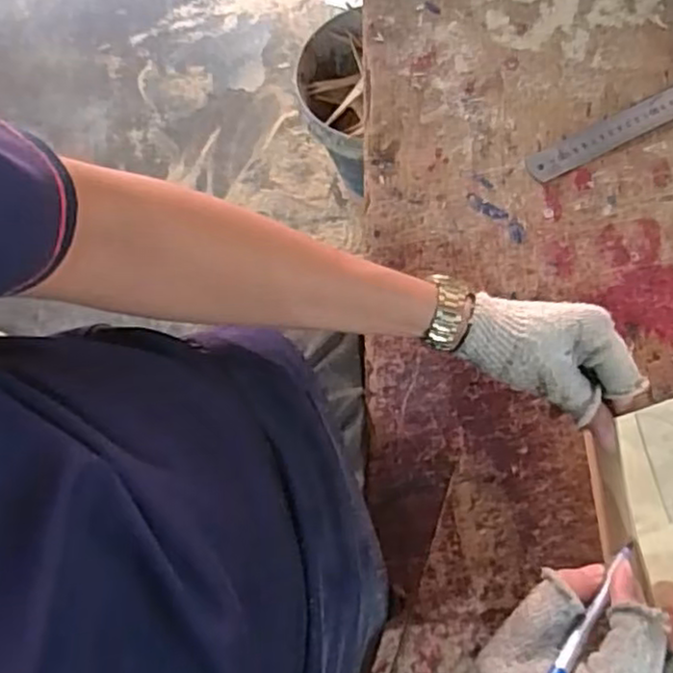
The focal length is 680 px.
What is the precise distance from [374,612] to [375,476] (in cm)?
12.7

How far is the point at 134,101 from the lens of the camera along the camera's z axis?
1564 mm

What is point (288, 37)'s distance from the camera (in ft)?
5.07

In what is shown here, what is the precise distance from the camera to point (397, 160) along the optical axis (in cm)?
64.5

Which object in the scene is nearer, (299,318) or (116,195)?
(116,195)

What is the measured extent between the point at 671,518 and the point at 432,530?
19.5 centimetres

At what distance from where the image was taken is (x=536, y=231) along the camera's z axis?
1.981ft

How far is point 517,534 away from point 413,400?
135 mm

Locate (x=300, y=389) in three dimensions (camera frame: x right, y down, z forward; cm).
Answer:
(-2.2, 3.5, 50.3)

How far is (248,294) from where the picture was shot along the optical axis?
0.46m

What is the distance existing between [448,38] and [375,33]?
3.00 inches

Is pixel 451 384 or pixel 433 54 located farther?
pixel 433 54

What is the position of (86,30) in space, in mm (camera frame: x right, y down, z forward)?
(-586, -732, 1648)

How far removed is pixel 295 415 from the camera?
1.563ft

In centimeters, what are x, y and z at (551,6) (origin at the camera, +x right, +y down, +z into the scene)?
(22.2, -34.3, 64.8)

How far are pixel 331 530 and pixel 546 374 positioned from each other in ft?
0.57

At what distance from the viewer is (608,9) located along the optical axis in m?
0.63

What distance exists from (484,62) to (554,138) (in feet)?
0.36

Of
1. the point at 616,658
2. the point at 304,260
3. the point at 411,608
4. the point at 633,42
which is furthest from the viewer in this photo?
the point at 633,42

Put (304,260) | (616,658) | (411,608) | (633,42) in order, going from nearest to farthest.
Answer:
(616,658), (304,260), (411,608), (633,42)

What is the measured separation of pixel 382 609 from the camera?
483 millimetres

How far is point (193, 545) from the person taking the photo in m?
0.36
